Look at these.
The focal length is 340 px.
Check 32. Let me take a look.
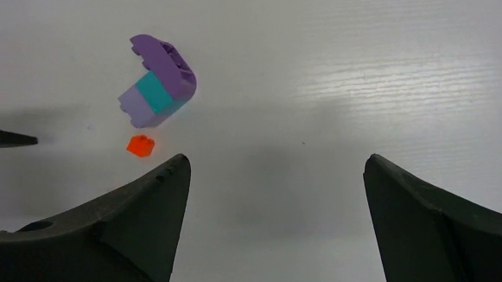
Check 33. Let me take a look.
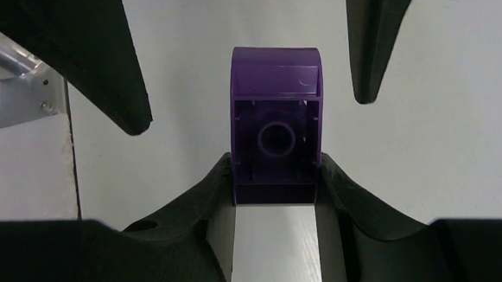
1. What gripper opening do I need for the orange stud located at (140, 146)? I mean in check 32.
21 mm, roughly.
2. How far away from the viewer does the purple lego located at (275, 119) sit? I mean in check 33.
Approximately 124 mm.
